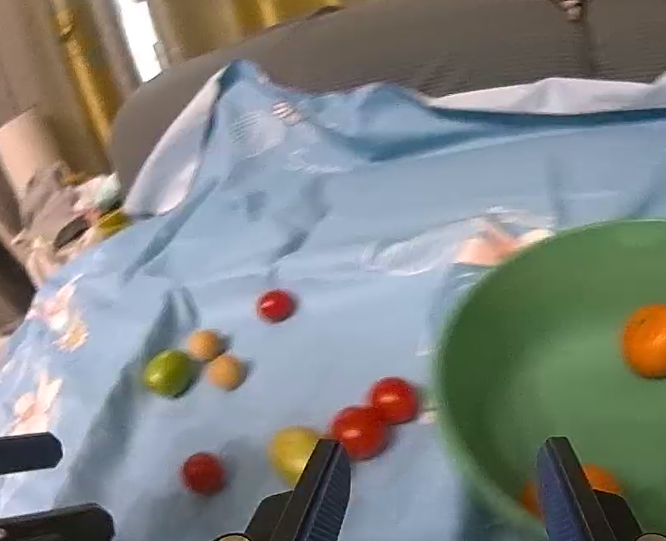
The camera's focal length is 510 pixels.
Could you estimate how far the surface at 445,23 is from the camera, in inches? around 24.0 in
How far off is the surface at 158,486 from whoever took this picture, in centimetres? around 31.6 cm
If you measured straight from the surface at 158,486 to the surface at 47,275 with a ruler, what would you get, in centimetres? around 64.6 cm
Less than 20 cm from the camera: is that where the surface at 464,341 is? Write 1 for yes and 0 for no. 0
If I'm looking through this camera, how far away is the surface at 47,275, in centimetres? around 81.2 cm
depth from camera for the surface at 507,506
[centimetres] around 14.5 cm
